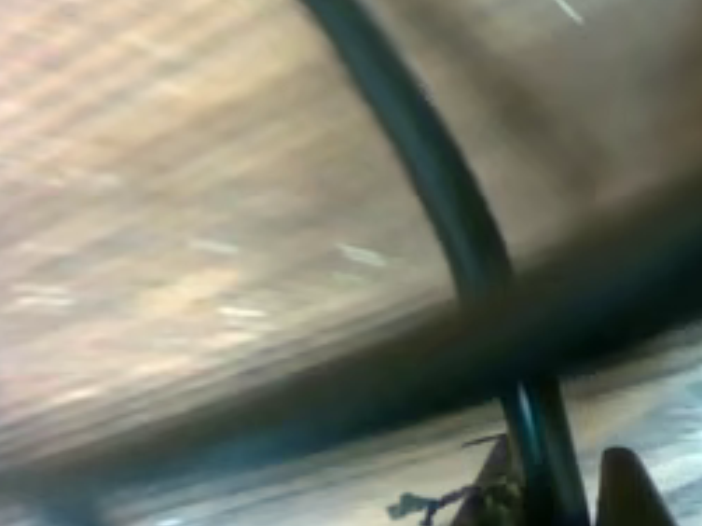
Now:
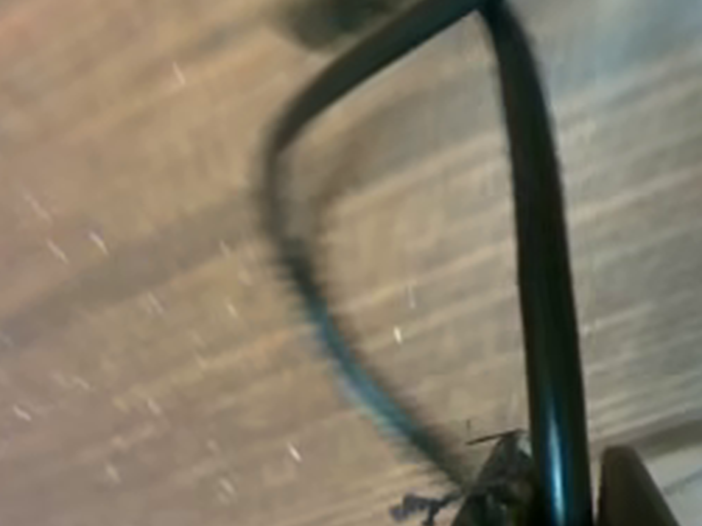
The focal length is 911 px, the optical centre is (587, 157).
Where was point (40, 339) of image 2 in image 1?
out of view
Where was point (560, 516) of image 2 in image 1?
on the gripper
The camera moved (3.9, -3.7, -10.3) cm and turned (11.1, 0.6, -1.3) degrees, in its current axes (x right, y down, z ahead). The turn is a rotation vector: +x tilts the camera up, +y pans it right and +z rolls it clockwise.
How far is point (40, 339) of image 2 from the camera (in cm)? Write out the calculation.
Same point in image 1: out of view, so can't triangulate
Depth ≈ 22.4 cm
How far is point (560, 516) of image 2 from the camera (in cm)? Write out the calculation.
Same point in image 1: it moves with the camera, so can't triangulate
Depth ≈ 7.8 cm
